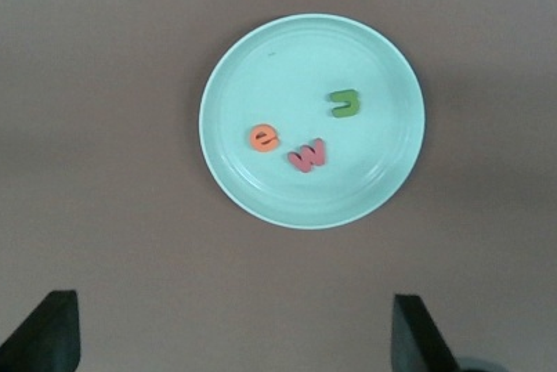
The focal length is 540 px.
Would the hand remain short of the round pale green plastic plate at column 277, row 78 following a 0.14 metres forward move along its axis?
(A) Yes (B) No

(A)

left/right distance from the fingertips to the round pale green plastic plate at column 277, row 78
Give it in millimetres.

15 millimetres to the right.

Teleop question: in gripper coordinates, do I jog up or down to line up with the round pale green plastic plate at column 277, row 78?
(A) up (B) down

(A)

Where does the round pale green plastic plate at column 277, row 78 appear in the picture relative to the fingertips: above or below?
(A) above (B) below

(A)

